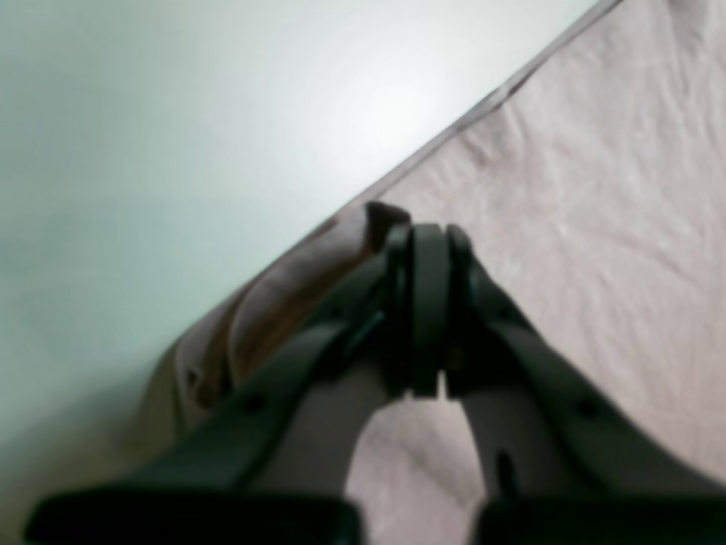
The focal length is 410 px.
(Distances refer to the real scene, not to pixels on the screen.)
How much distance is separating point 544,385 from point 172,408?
0.101 meters

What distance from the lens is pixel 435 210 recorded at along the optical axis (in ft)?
0.476

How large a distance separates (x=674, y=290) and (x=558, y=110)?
0.373 feet

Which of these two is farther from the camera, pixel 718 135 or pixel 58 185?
pixel 718 135

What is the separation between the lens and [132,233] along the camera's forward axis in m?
0.117

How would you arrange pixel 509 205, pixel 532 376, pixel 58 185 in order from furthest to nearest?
pixel 509 205 → pixel 58 185 → pixel 532 376

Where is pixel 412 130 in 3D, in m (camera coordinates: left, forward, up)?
(-0.018, 0.142, 0.049)

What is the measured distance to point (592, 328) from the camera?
17.5cm

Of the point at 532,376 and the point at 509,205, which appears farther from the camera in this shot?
the point at 509,205

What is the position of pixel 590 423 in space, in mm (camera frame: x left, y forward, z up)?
(-34, 57, -22)

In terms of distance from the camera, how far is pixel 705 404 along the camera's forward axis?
20.6 cm

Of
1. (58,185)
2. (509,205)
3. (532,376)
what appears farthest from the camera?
(509,205)

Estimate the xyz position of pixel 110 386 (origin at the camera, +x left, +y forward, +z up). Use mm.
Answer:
(65, 117, -30)

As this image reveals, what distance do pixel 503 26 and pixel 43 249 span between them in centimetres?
16.4

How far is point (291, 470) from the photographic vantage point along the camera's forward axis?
0.206ft

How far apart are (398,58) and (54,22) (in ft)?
0.304

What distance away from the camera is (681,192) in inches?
7.43

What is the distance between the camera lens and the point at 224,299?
4.90 inches

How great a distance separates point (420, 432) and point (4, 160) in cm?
14.1

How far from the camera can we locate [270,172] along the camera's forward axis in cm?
12.8

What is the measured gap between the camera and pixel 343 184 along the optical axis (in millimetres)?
135

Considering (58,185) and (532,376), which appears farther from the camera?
(58,185)

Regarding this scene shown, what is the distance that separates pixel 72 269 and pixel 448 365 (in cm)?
9.7
